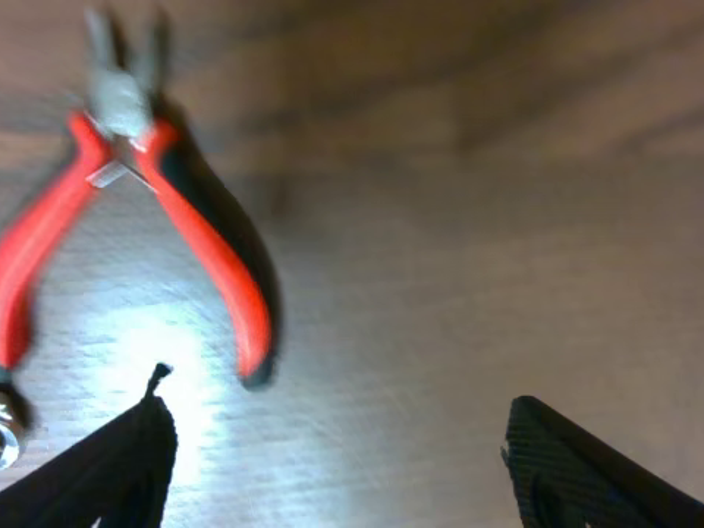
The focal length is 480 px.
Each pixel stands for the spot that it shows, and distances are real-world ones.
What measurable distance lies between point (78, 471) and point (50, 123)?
9.9 centimetres

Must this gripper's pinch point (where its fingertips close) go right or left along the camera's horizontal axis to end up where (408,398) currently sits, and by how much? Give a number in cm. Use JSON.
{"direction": "right", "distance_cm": 2.2}

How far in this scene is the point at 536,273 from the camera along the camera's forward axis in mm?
157

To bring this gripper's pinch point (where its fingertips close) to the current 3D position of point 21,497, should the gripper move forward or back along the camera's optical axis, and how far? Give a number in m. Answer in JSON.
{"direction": "back", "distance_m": 0.034}

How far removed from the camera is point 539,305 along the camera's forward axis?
0.525ft

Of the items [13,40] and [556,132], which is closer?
[13,40]

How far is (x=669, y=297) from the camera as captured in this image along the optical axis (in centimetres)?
16.5

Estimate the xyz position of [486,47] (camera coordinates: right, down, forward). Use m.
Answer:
(0.038, -0.062, 0.136)

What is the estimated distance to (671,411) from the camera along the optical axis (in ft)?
0.587

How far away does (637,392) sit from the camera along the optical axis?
0.573 ft

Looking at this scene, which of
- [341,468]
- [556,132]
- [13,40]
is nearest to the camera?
[13,40]

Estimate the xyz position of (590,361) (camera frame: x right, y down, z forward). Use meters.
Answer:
(0.083, 0.034, 0.169)

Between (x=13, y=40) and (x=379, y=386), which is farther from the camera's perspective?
(x=379, y=386)

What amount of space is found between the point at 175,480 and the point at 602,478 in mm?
141

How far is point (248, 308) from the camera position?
0.139 metres

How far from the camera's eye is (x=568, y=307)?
0.530 ft

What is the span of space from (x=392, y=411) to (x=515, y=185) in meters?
0.085

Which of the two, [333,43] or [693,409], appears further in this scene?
[693,409]

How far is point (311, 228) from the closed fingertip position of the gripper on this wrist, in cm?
6.7

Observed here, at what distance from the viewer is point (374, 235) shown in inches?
5.77

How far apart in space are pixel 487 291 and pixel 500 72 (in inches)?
2.63

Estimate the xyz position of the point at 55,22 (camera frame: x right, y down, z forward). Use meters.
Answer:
(-0.078, -0.063, 0.120)

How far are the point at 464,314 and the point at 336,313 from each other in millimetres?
42

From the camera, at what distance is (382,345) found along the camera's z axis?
0.157 metres

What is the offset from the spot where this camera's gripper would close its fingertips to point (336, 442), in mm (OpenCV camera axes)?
(-2, 27, 70)

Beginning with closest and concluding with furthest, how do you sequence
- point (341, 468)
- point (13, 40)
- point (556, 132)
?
1. point (13, 40)
2. point (556, 132)
3. point (341, 468)

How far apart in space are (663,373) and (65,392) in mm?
205
